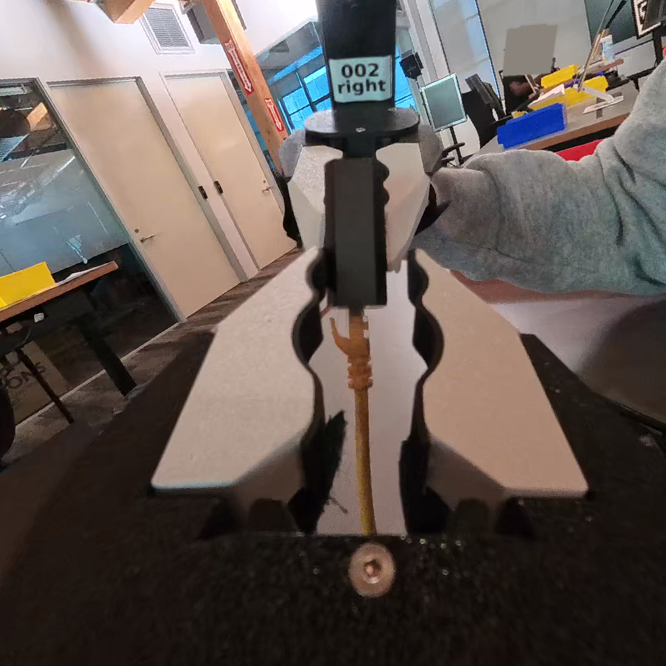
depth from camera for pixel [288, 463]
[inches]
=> 2.8 in
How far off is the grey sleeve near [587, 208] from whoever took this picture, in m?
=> 0.293 m
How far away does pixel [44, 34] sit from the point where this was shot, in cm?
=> 346.3 cm
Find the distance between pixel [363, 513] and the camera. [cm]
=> 15.2 cm
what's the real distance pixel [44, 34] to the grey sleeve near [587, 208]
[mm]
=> 4860 mm
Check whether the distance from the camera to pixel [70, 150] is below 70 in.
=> no
